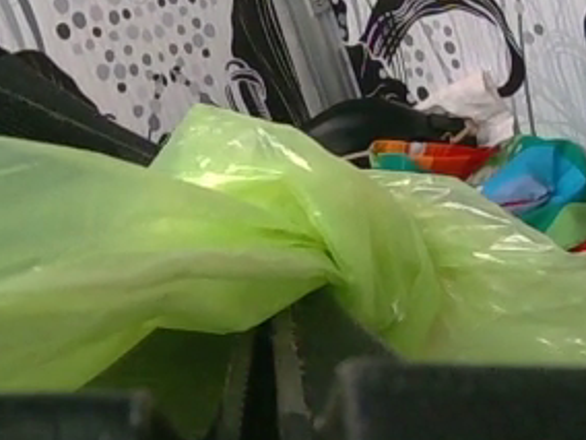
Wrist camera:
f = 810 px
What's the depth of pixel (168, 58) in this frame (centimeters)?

78.8

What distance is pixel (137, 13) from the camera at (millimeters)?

762

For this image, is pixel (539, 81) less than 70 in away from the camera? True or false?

True

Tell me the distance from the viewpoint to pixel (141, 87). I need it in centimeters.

77.0

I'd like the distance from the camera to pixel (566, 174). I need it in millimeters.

705

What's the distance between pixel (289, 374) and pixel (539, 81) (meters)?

0.702

